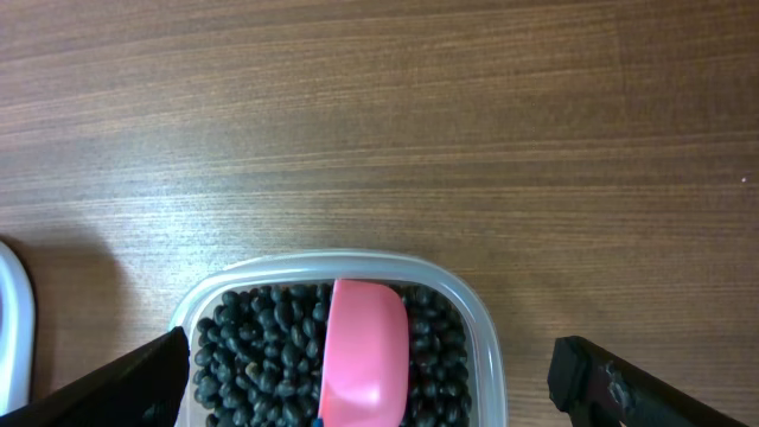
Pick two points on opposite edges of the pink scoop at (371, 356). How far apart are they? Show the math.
Real size ≈ 3.4 cm
Edges: (325, 352), (408, 360)
Apparent size = √((408 - 325)² + (360 - 352)²) = 83 px
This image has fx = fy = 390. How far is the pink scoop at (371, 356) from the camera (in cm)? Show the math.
Distance = focal length · real size / apparent size = 390 · 3.4 / 83 = 16.0 cm
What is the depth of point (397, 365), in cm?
15.7
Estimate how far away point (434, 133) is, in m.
0.251
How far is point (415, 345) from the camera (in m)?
0.193
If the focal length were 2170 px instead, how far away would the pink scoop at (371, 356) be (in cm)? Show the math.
Distance = focal length · real size / apparent size = 2170 · 3.4 / 83 = 88.9 cm
